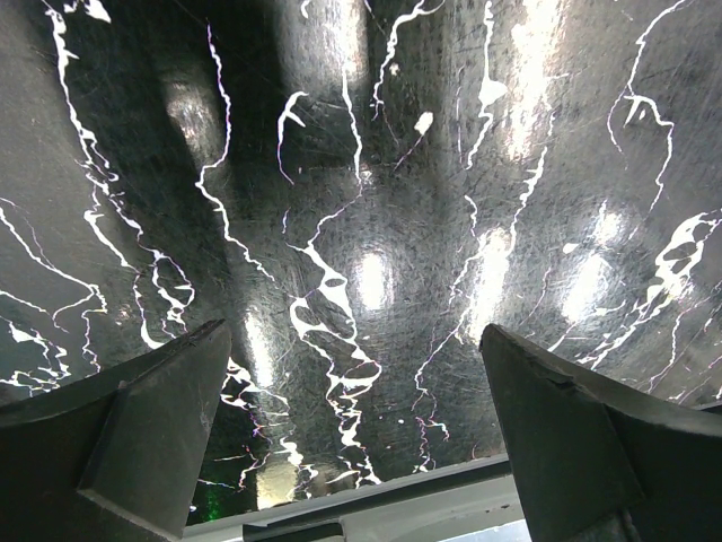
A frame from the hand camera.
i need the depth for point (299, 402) 0.214 meters
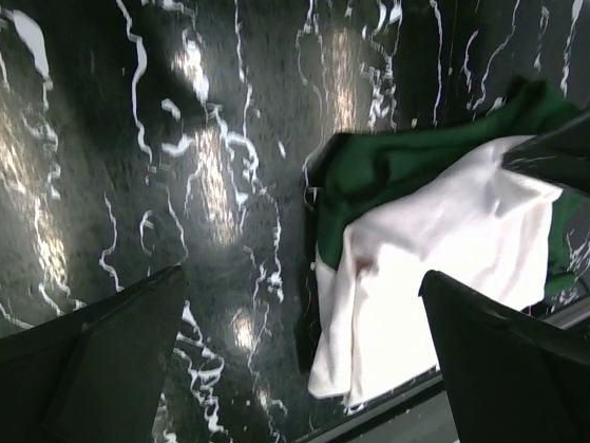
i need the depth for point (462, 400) 0.110 meters
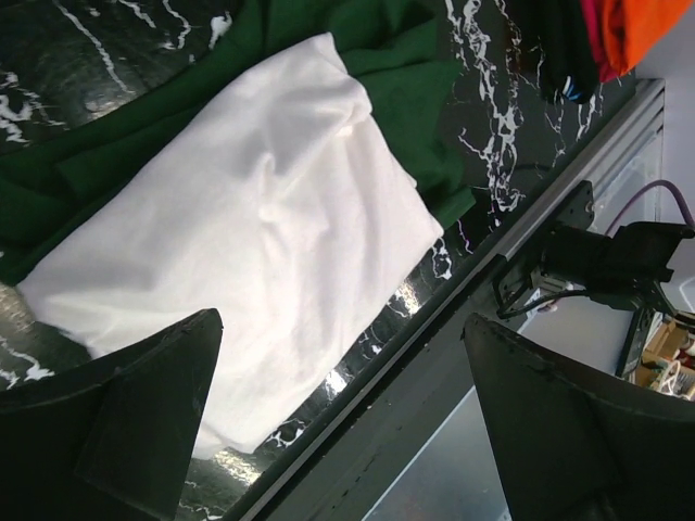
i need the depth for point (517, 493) 0.104 meters
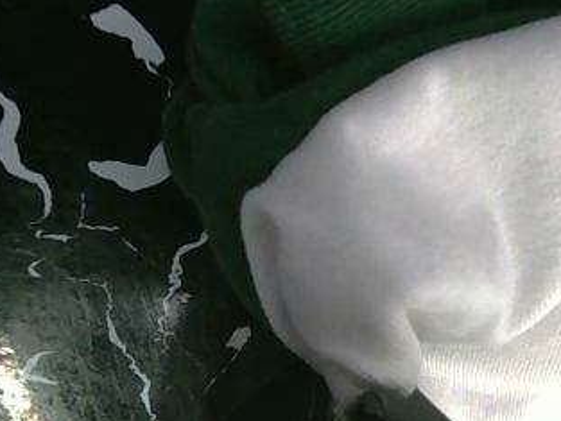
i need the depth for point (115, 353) 0.132 meters
